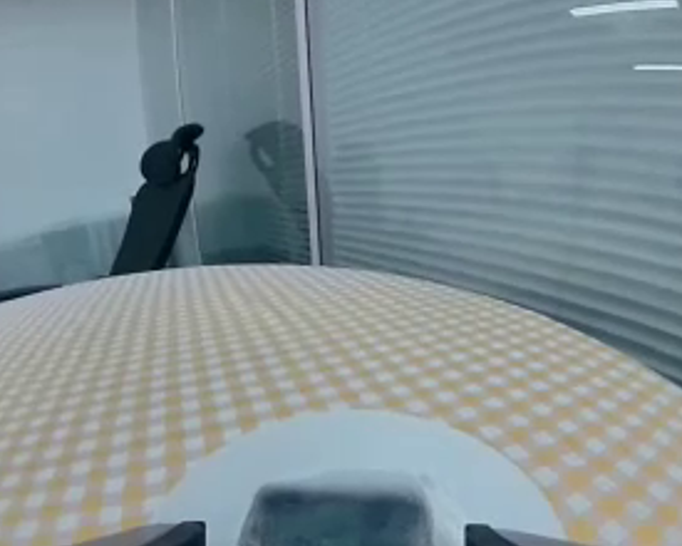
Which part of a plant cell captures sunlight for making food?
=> The chloroplast captures sunlight for making food.
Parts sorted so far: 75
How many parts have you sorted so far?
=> I have sorted 75 parts so far.
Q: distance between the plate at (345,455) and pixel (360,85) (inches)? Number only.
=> 26.0
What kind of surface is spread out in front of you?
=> A table with a yellow and white checked cloth
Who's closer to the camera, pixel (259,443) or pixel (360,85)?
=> pixel (259,443)
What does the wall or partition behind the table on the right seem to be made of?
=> It seems to be made of glass, with slatted blinds showing.
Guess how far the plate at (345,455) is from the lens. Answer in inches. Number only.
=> 5.9
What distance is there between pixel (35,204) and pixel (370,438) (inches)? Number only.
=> 113.8
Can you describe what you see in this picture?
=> A round white item with a blurry, dark-centred object in front of it lies on a checked tabletop, with a black chair back and glass panels with blinds behind.
